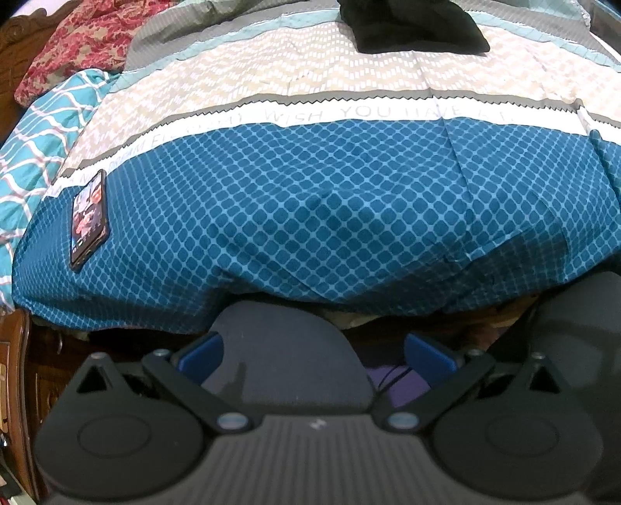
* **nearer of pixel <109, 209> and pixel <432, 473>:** pixel <432, 473>
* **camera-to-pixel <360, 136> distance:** 24.1 cm
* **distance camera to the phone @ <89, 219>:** 27.2 cm
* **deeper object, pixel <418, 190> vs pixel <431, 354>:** pixel <418, 190>
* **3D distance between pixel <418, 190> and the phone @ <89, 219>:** 36.5 cm
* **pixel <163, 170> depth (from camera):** 26.2 cm
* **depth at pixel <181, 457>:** 4.3 cm
